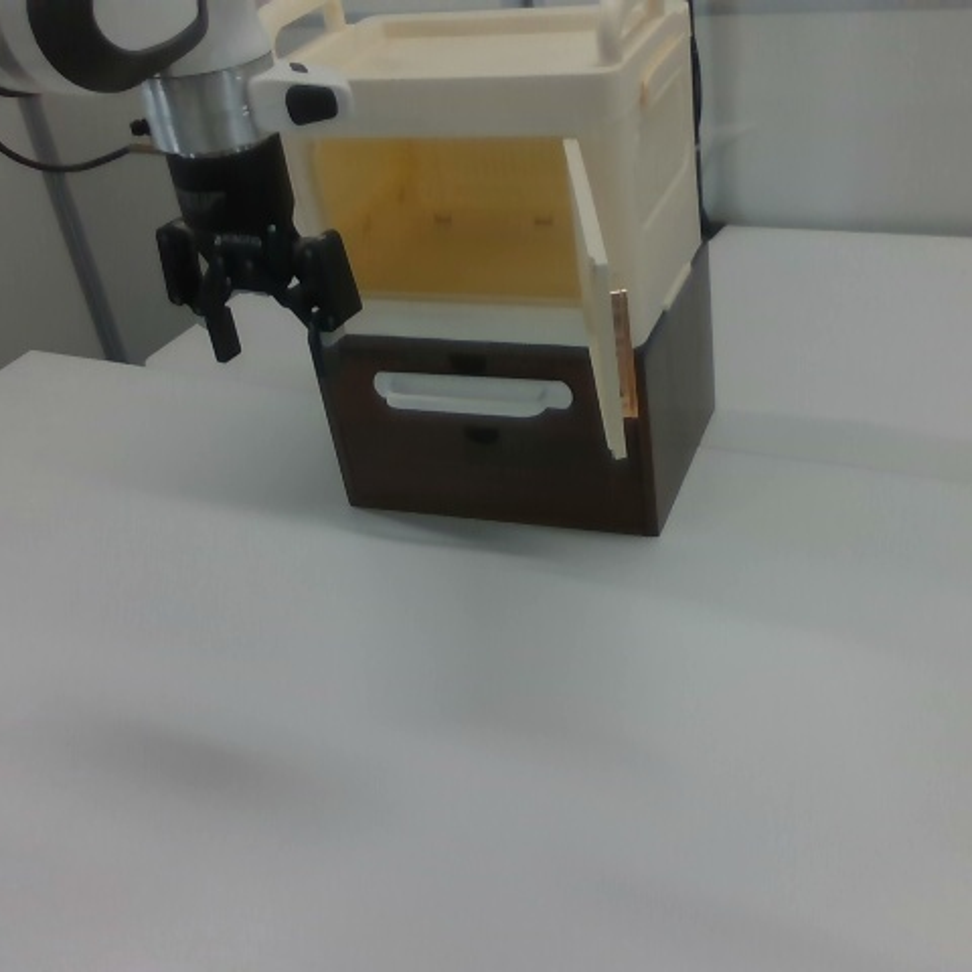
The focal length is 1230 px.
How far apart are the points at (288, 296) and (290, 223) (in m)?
0.048
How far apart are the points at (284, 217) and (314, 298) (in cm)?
6.2
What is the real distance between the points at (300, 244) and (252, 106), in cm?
9.4
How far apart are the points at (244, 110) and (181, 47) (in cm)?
6.3
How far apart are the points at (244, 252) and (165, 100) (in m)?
0.117
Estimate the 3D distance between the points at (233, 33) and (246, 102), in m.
0.040
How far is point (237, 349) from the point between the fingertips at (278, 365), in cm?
4.4
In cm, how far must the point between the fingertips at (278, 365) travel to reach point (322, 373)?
5.0
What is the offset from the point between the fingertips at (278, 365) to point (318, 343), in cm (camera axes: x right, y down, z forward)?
3.6, -1.1, -4.3
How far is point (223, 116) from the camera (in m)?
0.758
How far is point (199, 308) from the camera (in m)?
0.885
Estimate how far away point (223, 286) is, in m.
0.875
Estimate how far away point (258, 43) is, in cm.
76.2
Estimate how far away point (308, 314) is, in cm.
83.7
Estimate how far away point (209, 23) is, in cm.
73.1
